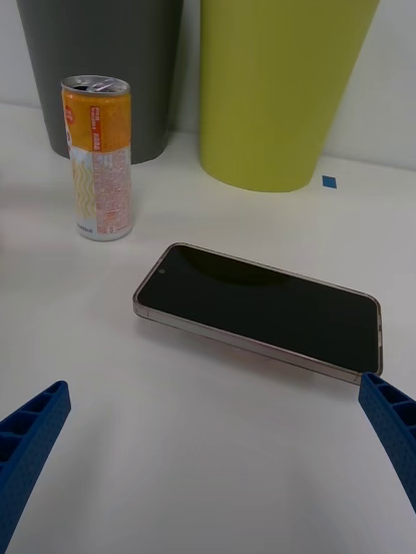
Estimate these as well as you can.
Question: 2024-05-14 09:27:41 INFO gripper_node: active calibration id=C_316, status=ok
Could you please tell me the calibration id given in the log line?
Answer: It's C_316.

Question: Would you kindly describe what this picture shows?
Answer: A phone lies on a white surface between two blue gripper fingers, with a drink can and the lower parts of a grey and a yellow-green container behind it.

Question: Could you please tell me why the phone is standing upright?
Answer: It's actually lying flat.

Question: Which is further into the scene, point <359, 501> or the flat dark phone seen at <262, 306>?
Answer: The flat dark phone seen at <262, 306>.

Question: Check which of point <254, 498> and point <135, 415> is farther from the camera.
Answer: Point <135, 415>.

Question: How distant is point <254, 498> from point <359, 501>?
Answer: Around 5.7 cm.

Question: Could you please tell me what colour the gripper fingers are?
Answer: They are blue.

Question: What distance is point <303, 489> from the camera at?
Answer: Around 20.9 cm.

